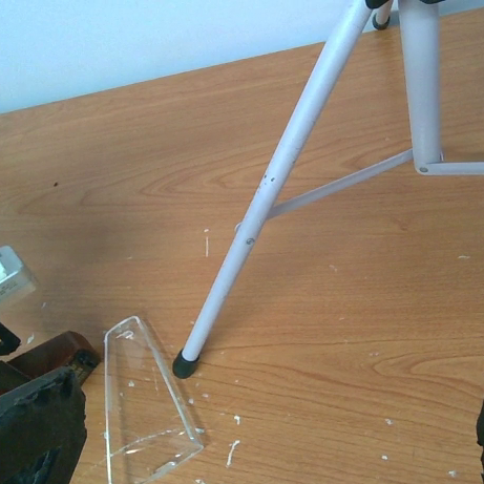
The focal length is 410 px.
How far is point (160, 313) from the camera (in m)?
0.394
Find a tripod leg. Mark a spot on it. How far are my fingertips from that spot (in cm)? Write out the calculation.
Where the fingertips would meet: at (284, 390), depth ≈ 9.6 cm
Tripod leg: at (419, 18), depth ≈ 19.9 cm
Forward = object depth − fingertip depth = 19.9 − 9.6 = 10.3 cm
Right of the fingertips ≈ 6.8 cm
Down from the fingertips ≈ -14.6 cm
Distance = √(forward² + right² + down²) = √(10.3² + 6.8² + (-14.6)²) = 19.1 cm
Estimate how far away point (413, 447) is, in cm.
27.4
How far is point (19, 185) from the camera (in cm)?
57.6
